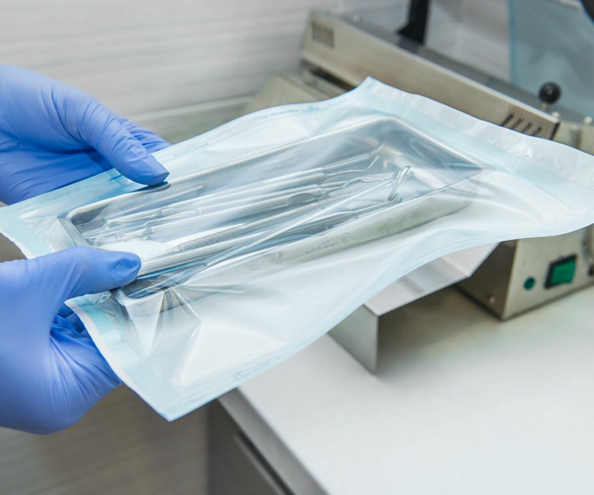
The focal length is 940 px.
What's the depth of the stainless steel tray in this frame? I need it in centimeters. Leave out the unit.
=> 42.7
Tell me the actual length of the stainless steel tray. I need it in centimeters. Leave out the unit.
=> 19.0
